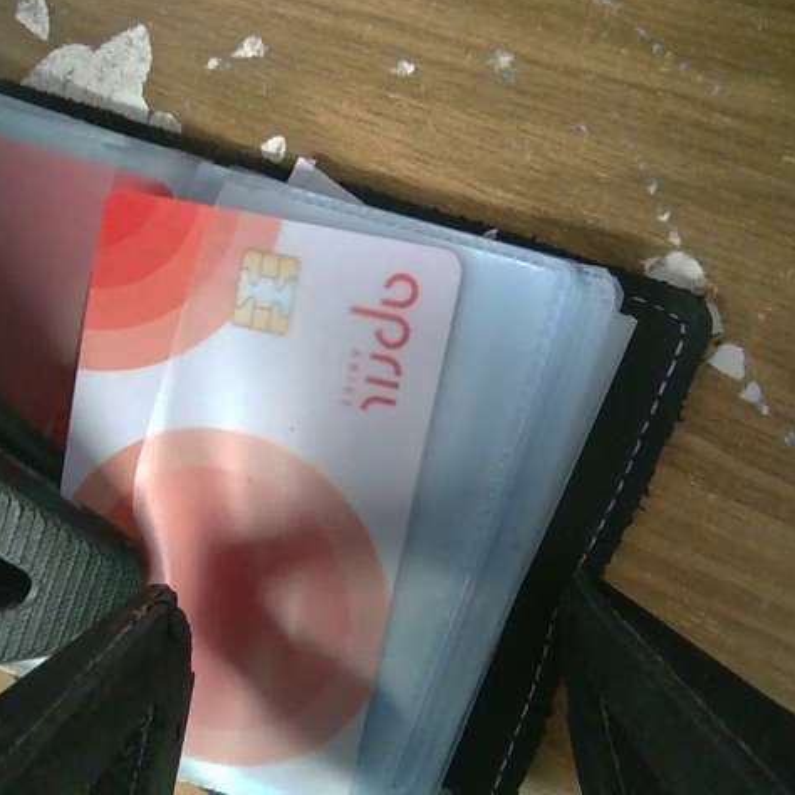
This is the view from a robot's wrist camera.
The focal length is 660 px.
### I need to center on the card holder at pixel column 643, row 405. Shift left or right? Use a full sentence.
To center on the card holder at pixel column 643, row 405, the arm must translate right.

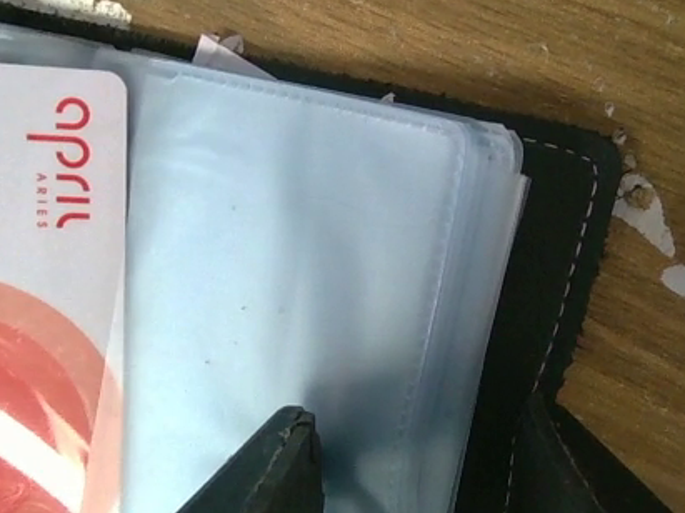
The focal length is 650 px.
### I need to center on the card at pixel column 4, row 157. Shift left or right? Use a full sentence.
To center on the card at pixel column 4, row 157, the arm must translate left.

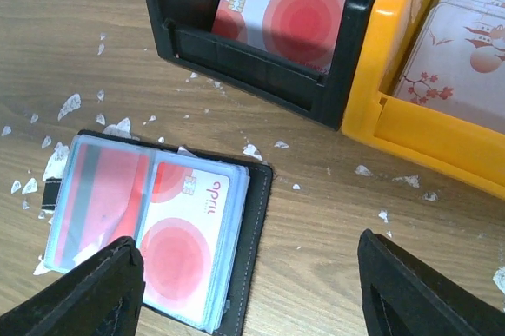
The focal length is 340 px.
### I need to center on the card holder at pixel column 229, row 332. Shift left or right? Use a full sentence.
To center on the card holder at pixel column 229, row 332, the arm must translate left.

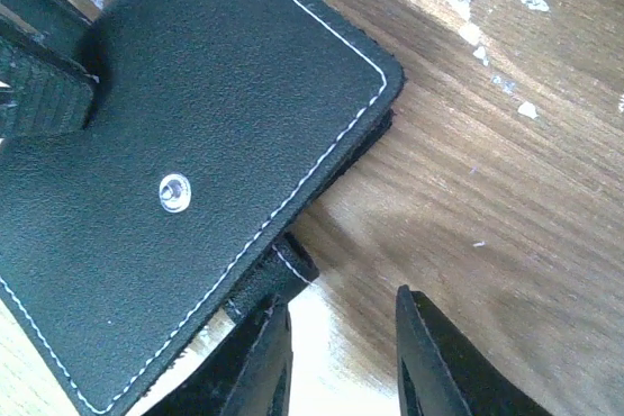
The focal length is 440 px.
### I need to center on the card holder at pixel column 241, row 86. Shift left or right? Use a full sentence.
To center on the card holder at pixel column 241, row 86, the arm must translate left.

